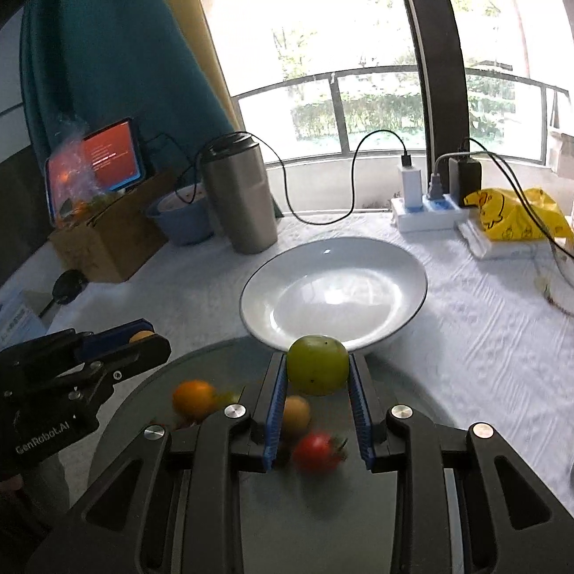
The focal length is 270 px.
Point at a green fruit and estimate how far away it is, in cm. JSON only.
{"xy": [316, 361], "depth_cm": 11.1}
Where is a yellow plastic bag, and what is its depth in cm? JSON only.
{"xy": [505, 220], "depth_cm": 24.8}
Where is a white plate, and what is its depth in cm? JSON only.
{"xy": [350, 289], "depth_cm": 27.9}
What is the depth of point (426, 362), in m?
0.199
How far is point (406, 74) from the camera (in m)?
1.285
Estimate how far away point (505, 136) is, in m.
1.399
